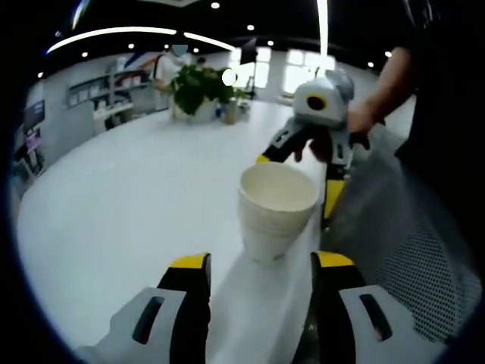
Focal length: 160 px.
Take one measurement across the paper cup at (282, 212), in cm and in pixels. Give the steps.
True size ≈ 5.9 cm
Edge pixels: (239, 212), (312, 212)
Size in the image = 312 − 239 = 73 px
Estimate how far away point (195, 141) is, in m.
0.50
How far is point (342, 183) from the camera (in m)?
0.18
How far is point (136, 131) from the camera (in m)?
0.59
